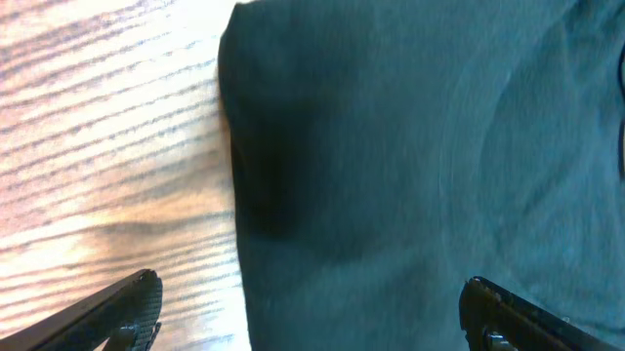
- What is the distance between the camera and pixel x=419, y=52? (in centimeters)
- Looking through the camera, pixel x=419, y=52 is about 14.0 cm away.
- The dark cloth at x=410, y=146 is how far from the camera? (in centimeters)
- The z-distance from the camera to the dark cloth at x=410, y=146 is 14.6 cm.
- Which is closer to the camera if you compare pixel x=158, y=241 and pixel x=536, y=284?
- Of pixel x=158, y=241 and pixel x=536, y=284, the shallower in depth is pixel x=158, y=241.
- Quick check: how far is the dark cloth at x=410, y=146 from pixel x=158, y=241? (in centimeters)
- Taking depth into account, the dark cloth at x=410, y=146 and pixel x=158, y=241 are 12.1 cm apart.
